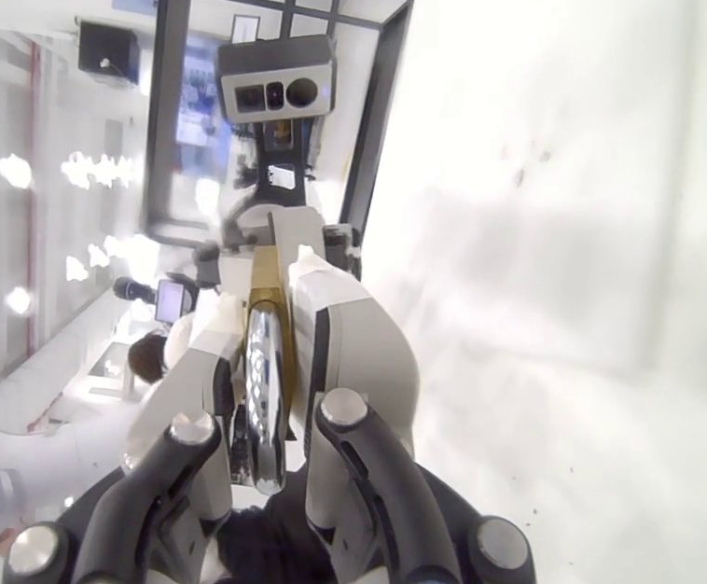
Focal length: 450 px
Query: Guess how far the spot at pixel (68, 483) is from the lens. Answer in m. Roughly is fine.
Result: Approx. 0.45 metres.
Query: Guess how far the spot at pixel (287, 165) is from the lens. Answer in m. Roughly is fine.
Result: Approx. 0.32 metres.
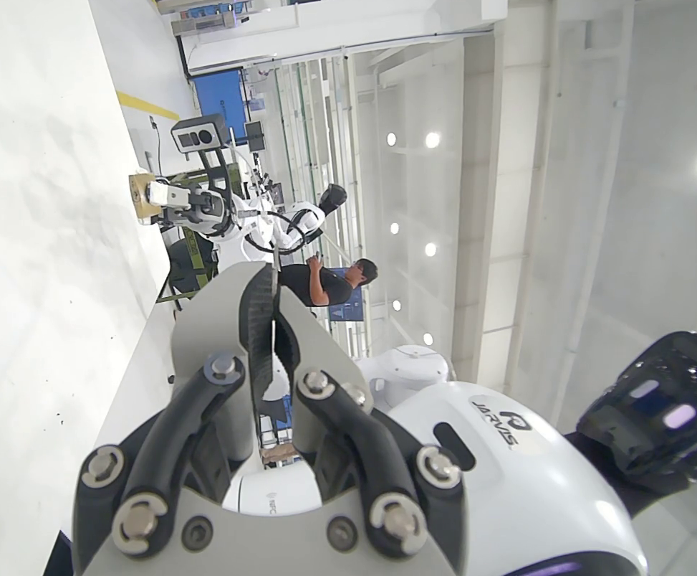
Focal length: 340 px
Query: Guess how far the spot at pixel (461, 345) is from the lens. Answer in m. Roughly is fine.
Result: Approx. 5.06 metres.
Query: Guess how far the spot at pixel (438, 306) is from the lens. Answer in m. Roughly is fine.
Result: Approx. 5.25 metres.
